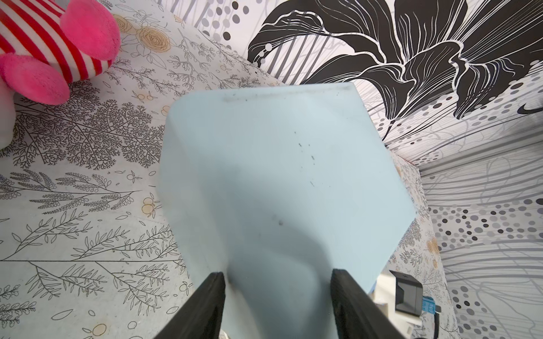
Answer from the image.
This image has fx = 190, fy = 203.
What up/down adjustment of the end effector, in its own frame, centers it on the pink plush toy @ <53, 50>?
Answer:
10.0 cm up.
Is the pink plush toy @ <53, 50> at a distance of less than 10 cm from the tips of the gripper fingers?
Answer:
Nope.
